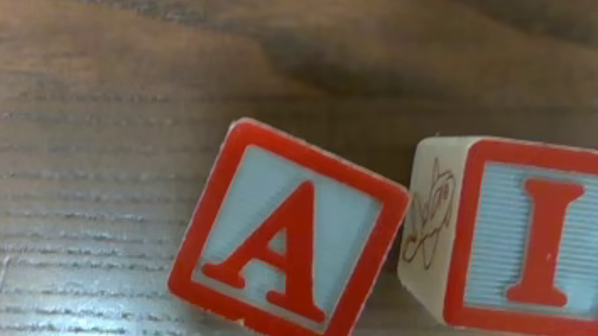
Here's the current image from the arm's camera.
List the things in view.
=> Two letter blocks, a wooden surface
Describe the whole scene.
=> Two alphabet blocks lie on a dark brown wood-grain surface, with light reflecting off its lower left part. The block on the left is tilted and shows a red A, while the one on the right shows a red I and has a brown line drawing on its side. Both letters are on pale backgrounds with red borders.
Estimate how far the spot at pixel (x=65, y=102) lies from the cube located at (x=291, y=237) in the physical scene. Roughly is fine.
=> 6cm
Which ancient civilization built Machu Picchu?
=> The Inca
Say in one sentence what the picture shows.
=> Two toy letter blocks with red borders, one showing an A and the other an I, sit on a brown wooden surface.
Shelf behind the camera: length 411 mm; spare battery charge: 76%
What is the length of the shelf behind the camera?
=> The shelf behind the camera is 411 mm long.
